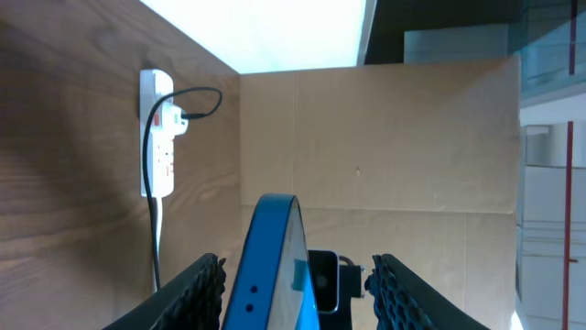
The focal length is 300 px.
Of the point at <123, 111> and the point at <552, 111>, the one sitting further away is the point at <552, 111>.
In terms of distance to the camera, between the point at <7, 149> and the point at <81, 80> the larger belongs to the point at <81, 80>.
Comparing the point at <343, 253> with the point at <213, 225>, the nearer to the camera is the point at <213, 225>.
